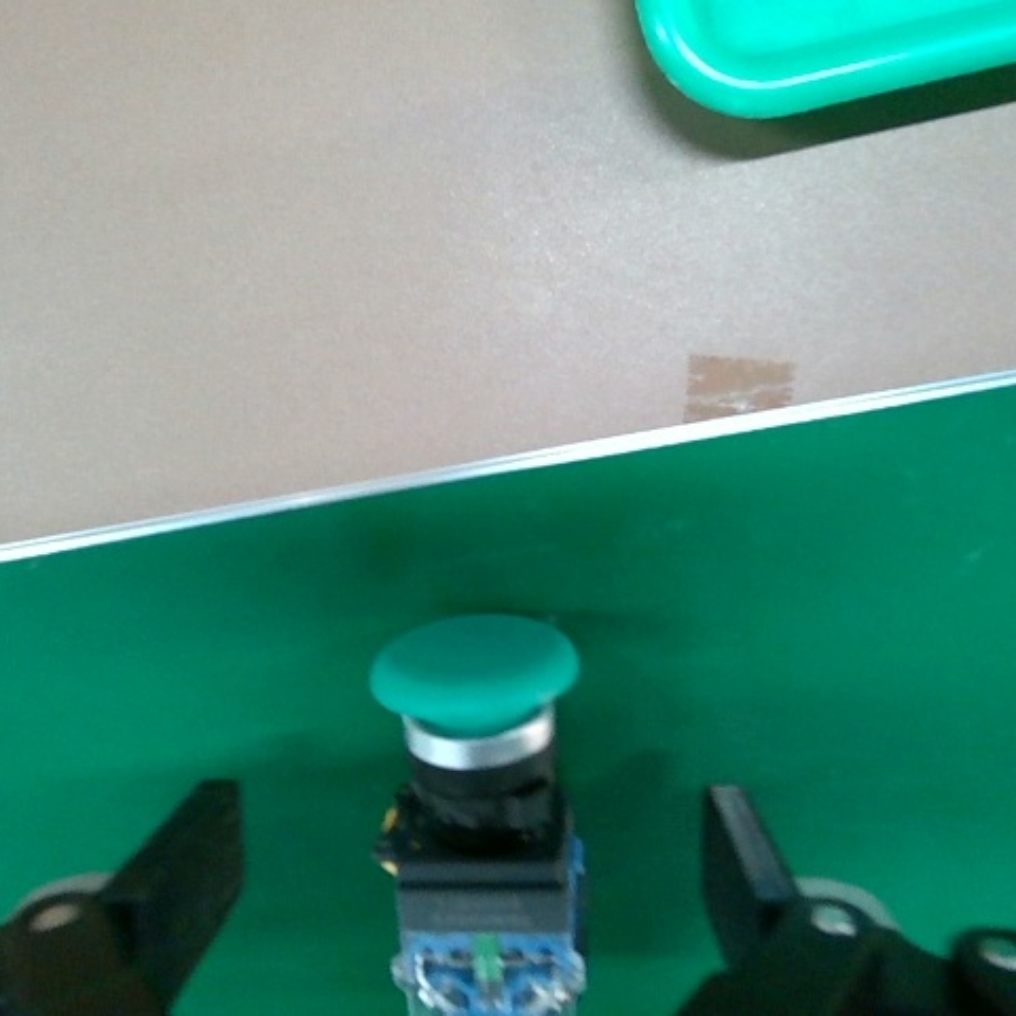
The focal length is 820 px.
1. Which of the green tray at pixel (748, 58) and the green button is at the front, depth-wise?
the green button
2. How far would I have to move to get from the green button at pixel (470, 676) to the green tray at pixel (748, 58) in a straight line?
approximately 16.9 cm
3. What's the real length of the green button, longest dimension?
approximately 4.1 cm
